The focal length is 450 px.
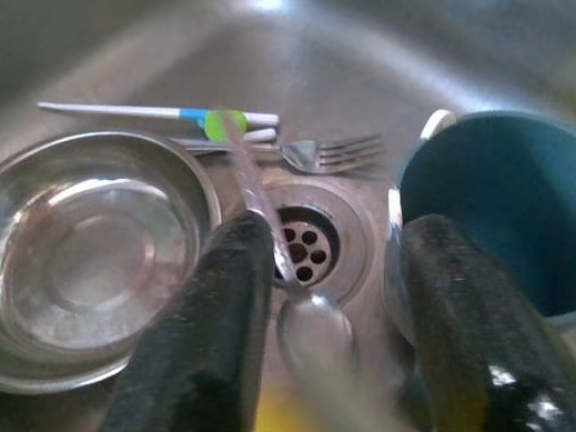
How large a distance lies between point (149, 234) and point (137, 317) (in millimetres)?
48

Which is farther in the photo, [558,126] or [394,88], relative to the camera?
[394,88]

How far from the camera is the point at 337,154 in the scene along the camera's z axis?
0.273 meters

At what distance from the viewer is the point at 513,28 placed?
0.695 feet

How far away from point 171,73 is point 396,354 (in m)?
0.229

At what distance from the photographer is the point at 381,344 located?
22.0 centimetres

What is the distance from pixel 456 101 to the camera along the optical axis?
26.0cm

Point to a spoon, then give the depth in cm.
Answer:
(312,328), 22.8 cm

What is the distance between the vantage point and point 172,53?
307 millimetres

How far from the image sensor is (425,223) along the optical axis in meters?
0.091

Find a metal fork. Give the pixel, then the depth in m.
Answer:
(333, 150), 0.275 m

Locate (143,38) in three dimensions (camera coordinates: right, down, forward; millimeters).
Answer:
(-96, -119, 300)

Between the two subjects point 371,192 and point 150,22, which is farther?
point 150,22

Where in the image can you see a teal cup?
[511,207]

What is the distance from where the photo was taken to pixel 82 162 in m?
0.258

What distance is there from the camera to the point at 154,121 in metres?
0.293

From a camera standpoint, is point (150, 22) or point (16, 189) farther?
point (150, 22)

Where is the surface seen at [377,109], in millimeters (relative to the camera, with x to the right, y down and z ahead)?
(57, -68, 280)

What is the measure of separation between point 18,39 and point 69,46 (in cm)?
2.8

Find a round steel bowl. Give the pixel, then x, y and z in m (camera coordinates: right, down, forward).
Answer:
(72, 257), at (-0.117, 0.022, 0.249)

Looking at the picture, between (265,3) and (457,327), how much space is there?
292 mm
